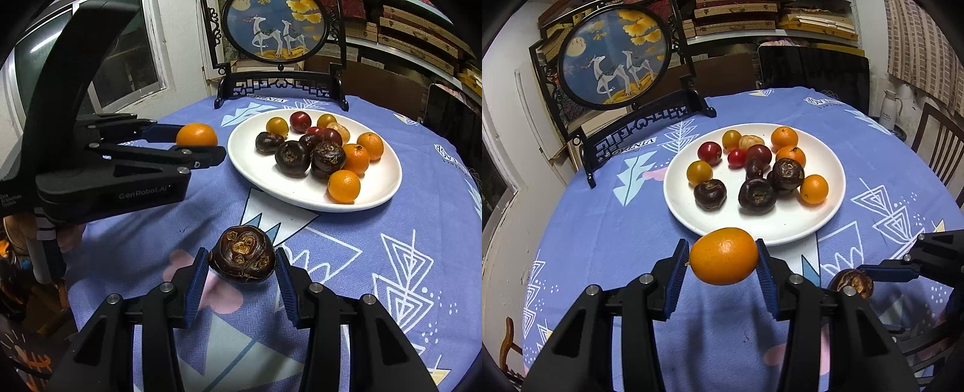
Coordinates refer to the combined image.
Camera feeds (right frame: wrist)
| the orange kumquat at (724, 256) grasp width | 38 mm. |
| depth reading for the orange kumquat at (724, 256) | 92 mm. |
